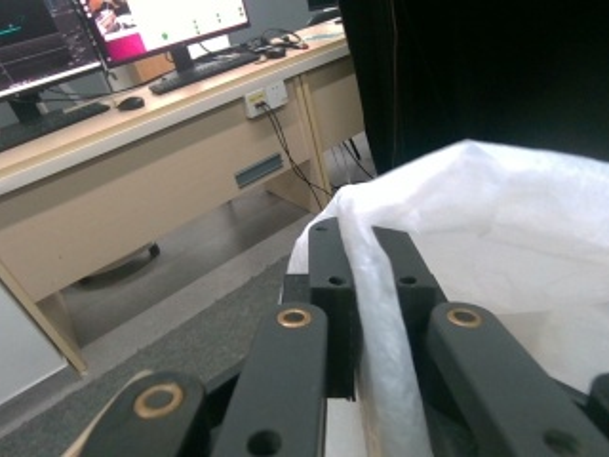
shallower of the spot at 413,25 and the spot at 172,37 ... The spot at 413,25.
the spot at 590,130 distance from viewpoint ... 1.16 m.
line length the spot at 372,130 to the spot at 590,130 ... 0.69 m.
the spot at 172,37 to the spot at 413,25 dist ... 0.92 m.
